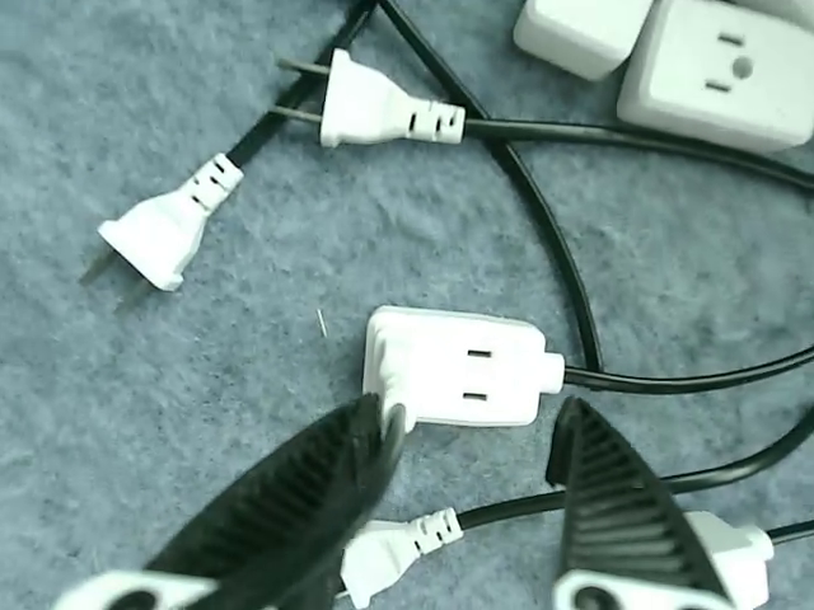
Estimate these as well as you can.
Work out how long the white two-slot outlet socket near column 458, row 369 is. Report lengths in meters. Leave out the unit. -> 0.057
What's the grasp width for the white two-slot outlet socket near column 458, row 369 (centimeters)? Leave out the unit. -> 3.1
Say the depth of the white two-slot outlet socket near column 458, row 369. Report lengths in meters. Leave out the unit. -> 0.156
